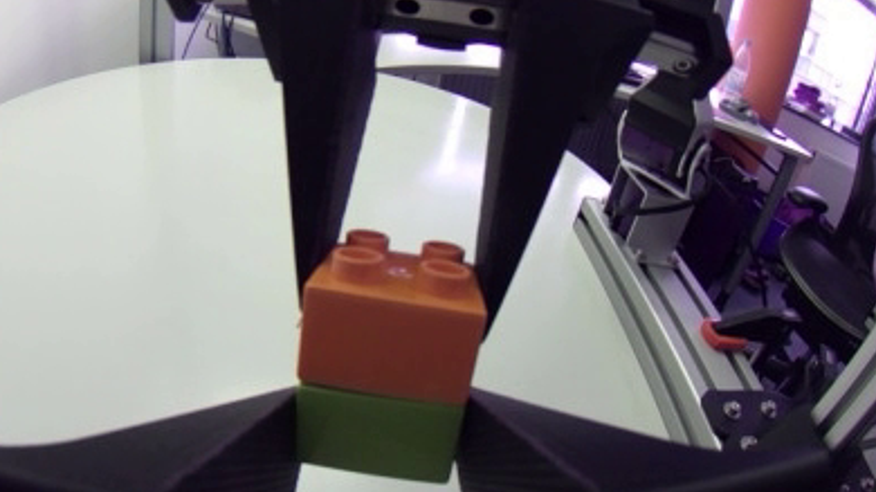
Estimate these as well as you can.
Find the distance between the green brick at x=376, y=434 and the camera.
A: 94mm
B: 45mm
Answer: A: 94mm
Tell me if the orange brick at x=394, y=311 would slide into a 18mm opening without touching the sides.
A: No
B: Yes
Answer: A: No
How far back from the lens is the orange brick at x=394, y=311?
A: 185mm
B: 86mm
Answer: B: 86mm
